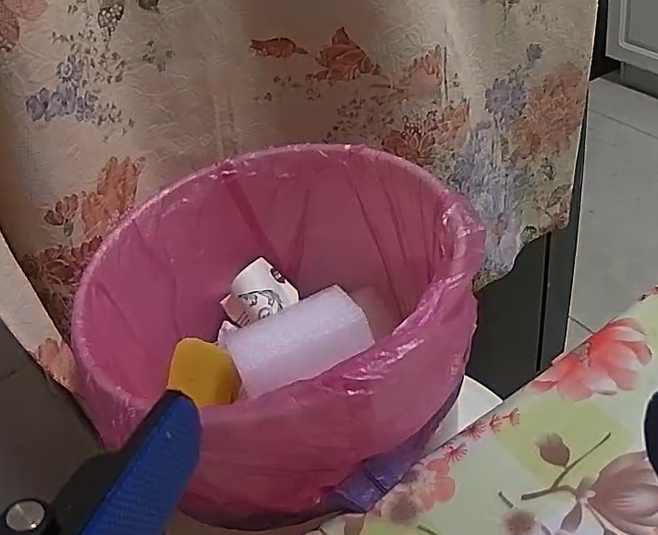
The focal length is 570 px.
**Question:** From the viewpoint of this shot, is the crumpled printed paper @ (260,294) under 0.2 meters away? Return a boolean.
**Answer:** false

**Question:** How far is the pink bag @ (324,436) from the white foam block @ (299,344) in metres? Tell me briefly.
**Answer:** About 0.098 meters.

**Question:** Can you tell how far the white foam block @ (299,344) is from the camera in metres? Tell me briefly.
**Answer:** 0.330 meters.

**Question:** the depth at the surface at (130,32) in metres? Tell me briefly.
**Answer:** Depth: 0.351 meters.

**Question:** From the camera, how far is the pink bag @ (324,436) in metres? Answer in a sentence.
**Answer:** The pink bag @ (324,436) sits about 0.238 meters away.

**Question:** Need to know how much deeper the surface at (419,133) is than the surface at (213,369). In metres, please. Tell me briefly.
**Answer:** Looks like 0.068 meters.

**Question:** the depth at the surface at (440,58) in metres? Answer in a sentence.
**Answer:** The surface at (440,58) sits about 0.433 meters away.

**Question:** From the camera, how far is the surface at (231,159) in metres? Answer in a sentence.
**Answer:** I'd estimate 0.410 meters.

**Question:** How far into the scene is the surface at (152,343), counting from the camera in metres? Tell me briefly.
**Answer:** Looks like 0.397 meters.

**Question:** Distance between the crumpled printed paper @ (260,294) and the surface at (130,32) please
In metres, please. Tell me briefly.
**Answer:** Just about 0.209 meters.

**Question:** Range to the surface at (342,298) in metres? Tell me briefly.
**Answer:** Looks like 0.357 meters.

